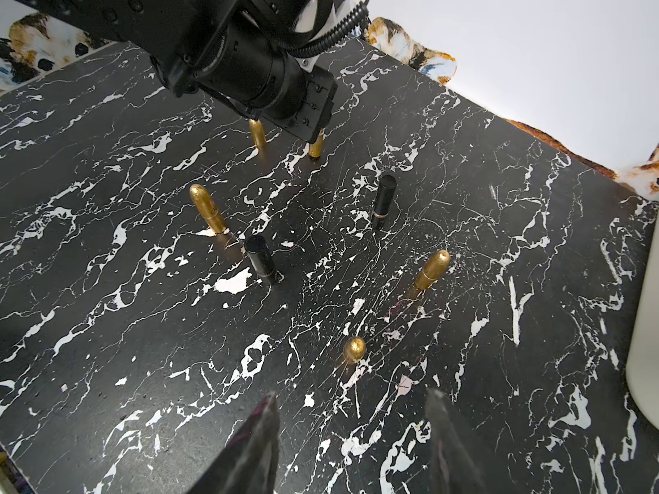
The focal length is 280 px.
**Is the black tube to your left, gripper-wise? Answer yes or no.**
yes

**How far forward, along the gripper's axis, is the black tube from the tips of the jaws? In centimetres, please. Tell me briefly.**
Approx. 17.2 centimeters.

